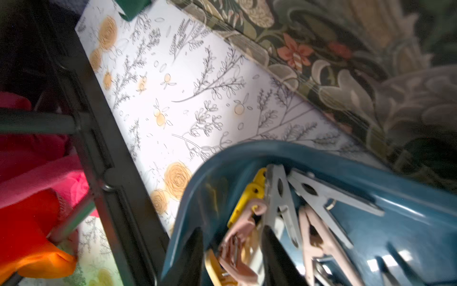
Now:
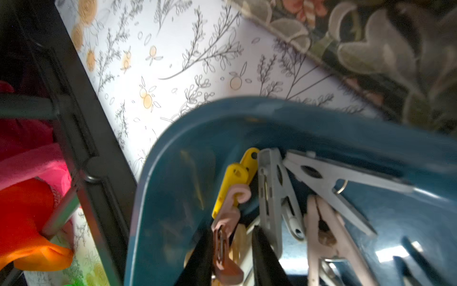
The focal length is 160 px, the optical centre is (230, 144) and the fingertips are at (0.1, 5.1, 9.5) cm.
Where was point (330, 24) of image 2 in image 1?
[312, 71]
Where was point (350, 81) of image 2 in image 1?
[328, 115]
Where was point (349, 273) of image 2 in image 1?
[338, 272]
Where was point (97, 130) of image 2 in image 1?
[112, 144]
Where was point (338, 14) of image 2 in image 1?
[318, 66]
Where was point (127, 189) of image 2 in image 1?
[137, 197]
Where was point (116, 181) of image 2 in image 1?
[129, 190]
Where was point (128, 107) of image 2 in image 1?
[142, 123]
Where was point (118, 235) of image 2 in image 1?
[131, 239]
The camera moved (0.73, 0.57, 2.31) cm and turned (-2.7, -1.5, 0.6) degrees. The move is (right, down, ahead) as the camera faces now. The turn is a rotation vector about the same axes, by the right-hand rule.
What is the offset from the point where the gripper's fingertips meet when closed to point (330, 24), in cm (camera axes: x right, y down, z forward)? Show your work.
Same point in image 1: (312, 71)
Lens distortion: small
With the camera's turn undone = (312, 71) rotated by (2.7, 1.5, -0.6) degrees = (319, 60)
Disparity in y = 60 - 24 = 36 px
Pixels from centre = 60 - 144 = -84 px
Depth = (focal length * move down - pixels from centre * move ahead) / disparity = (160 * 0.57 - (-84) * 2.31) / 36 = (91.2 - (-194.04)) / 36 = 285.24 / 36 = 7.9 cm
Right of the camera ~ 4.9 cm
Down from the camera ~ -5.5 cm
Offset = (right, down, depth) - fingertips = (4.9, -5.5, 7.9) - (0.1, 5.1, 9.5) = (4.8, -10.6, -1.6) cm
Between the fingers? no
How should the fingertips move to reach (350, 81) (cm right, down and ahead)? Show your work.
Same point in image 1: (328, 115)
Lens distortion: small, but non-square pixels can throw off triangulation
Depth by eye ~ 8.1 cm
Right of the camera ~ 6.0 cm
Down from the camera ~ -2.9 cm
Offset = (right, down, depth) - fingertips = (6.0, -2.9, 8.1) - (0.1, 5.1, 9.5) = (5.9, -8.0, -1.4) cm
Between the fingers? no
